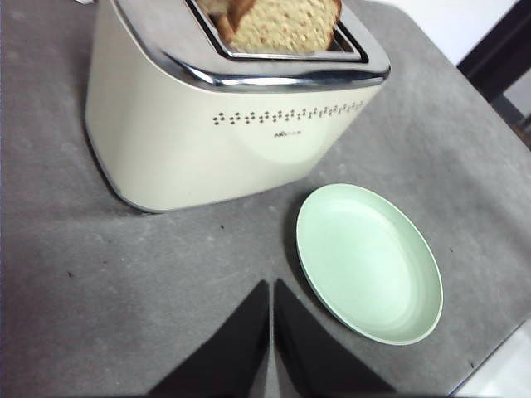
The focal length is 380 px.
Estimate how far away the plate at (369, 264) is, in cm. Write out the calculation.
Physical size: about 20.0 cm
Opposite edges: (305, 201), (433, 329)
Size in pixels = sqrt((433 - 305)^2 + (329 - 201)^2) = 181 px
Distance from the camera = focal length * physical size / size in pixels = 380 * 20.0 / 181 = 42.0 cm
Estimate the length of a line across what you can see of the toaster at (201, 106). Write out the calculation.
Physical size: about 26.6 cm
Opposite edges: (86, 106), (363, 106)
Size in pixels = 363 - 86 = 277 px
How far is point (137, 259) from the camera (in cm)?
34.5
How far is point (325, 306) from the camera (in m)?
0.385
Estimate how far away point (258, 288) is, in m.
0.110
